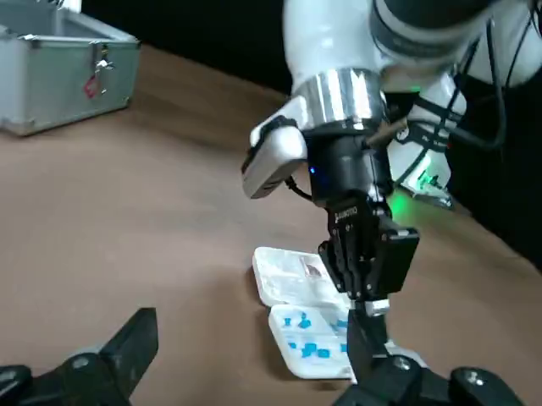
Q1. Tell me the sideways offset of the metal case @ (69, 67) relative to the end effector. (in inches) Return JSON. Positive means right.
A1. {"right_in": -10.1}

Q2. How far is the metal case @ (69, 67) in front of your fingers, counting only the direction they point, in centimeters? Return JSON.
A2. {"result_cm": 28.4}

